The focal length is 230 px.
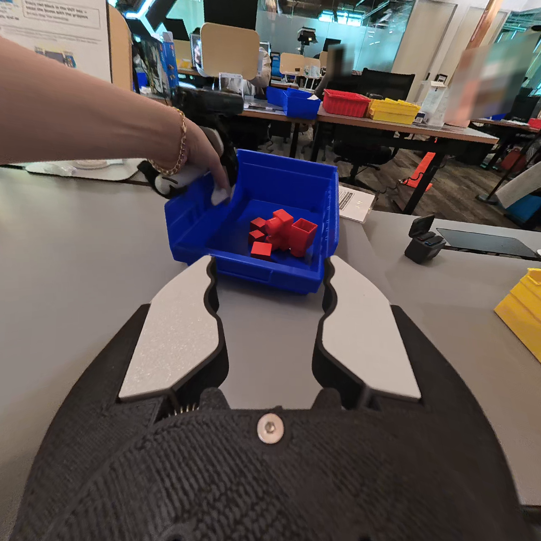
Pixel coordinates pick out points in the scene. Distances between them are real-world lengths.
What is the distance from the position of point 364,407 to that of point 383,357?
0.016 meters

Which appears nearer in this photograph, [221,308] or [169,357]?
[169,357]

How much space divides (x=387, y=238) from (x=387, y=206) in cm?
209.0

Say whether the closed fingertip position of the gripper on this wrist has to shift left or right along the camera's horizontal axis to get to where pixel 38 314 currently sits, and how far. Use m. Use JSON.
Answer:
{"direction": "left", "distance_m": 0.269}

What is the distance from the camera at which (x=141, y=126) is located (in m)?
0.218

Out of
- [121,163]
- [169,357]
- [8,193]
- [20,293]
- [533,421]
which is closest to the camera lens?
[169,357]

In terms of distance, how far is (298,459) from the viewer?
4.5 cm

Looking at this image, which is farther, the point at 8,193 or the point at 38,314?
the point at 8,193

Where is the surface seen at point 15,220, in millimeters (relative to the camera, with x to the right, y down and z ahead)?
(-432, -84, 384)

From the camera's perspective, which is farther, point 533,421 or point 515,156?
point 515,156

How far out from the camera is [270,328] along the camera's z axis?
28.4 centimetres

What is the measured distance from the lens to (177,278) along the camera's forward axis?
105 mm

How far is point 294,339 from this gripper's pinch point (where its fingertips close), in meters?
0.162

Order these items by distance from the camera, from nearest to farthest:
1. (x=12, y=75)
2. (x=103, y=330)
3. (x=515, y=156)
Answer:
1. (x=12, y=75)
2. (x=103, y=330)
3. (x=515, y=156)

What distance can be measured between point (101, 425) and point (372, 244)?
611mm

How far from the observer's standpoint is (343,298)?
0.093 m

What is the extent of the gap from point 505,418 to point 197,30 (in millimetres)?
4286

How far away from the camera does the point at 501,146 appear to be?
387.1cm

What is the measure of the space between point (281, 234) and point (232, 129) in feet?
4.965

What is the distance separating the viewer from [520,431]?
0.960ft

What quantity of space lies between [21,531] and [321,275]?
276mm

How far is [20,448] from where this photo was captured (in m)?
0.177

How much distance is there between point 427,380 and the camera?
0.064m

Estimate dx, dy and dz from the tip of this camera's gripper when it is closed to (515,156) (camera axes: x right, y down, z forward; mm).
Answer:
(4123, -1913, 3680)

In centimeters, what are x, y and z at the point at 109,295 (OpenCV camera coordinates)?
(-20.9, 3.2, 29.4)

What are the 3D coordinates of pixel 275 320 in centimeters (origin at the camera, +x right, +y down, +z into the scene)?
(0.7, 6.5, 29.3)

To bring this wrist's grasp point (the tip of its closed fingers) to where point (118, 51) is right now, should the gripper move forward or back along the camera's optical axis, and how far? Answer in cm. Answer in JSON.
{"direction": "forward", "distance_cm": 26.6}
